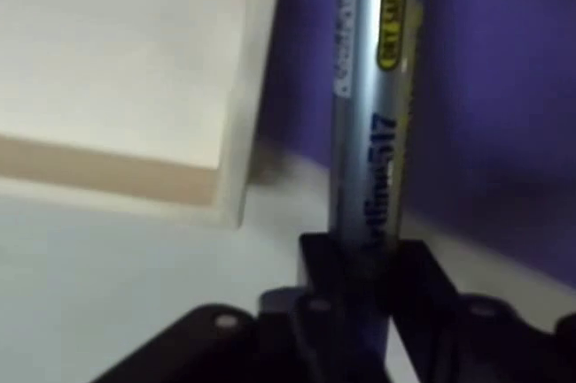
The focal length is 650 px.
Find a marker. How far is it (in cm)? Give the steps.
Location: (385, 99)
Opposite edges: (334, 78), (412, 82)
Size in pixels = √((412 − 334)² + (82 − 78)²) = 78 px
Physical size ≈ 1.7 cm
Distance = focal length × physical size / size in pixels = 650 × 1.7 / 78 = 14.2 cm
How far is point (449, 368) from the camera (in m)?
0.13
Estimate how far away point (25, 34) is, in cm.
18.2
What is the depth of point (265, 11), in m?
0.15
